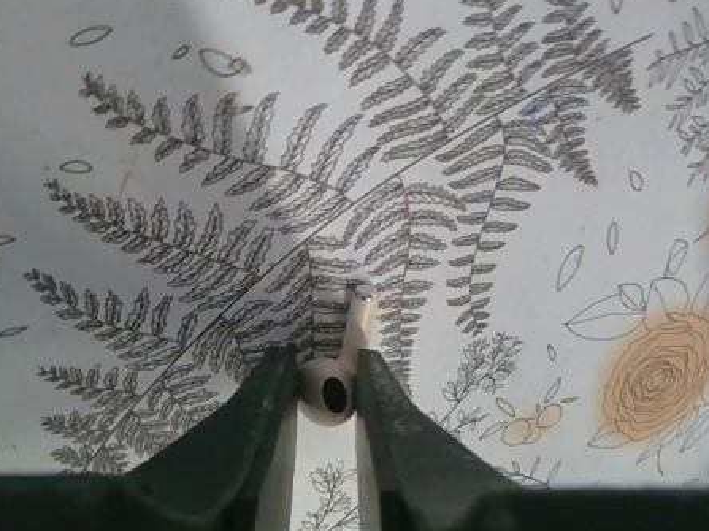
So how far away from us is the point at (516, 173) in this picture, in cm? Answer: 15.5 centimeters.
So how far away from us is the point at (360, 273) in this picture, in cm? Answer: 15.1 centimeters.
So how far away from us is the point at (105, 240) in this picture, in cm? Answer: 12.8 centimeters.
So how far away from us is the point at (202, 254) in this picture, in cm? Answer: 13.6 centimeters.
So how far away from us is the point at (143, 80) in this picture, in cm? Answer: 11.9 centimeters.
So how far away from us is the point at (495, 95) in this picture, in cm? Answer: 14.6 centimeters.
